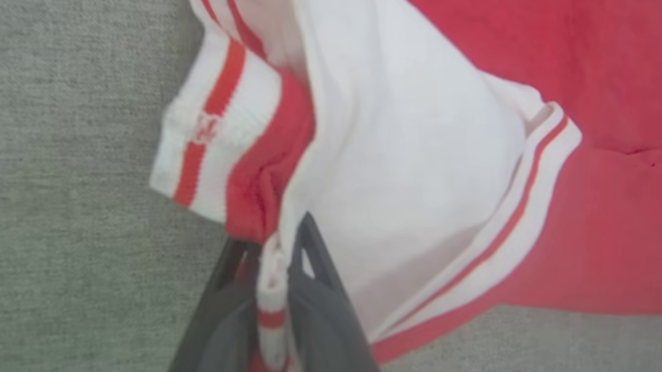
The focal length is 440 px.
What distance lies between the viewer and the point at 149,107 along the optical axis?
0.130 meters

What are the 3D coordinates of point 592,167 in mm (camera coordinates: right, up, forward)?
(118, 8, 211)

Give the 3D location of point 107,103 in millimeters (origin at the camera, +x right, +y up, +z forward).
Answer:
(-66, 24, 125)

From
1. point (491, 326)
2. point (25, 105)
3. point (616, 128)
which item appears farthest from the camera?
point (616, 128)

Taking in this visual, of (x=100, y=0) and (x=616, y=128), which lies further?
(x=616, y=128)

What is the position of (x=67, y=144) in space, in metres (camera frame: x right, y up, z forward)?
(-0.075, 0.012, 0.119)

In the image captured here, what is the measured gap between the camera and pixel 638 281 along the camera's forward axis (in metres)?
0.216

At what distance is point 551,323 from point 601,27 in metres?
0.139

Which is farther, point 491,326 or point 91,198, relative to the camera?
point 491,326

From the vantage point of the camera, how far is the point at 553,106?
0.194 metres

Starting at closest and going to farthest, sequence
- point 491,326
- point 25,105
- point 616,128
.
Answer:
1. point 25,105
2. point 491,326
3. point 616,128

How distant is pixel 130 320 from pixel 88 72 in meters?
0.073

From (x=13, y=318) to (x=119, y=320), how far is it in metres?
0.027

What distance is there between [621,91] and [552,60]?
48mm

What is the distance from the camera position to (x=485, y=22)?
192 mm

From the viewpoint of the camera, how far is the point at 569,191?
0.661ft

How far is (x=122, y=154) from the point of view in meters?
0.125

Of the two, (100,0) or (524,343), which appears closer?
(100,0)

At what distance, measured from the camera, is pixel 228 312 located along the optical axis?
0.072 meters

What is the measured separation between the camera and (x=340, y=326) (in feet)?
0.235

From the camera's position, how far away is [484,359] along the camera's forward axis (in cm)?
18.1

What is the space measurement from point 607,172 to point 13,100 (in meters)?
0.237

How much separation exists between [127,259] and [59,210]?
0.023m
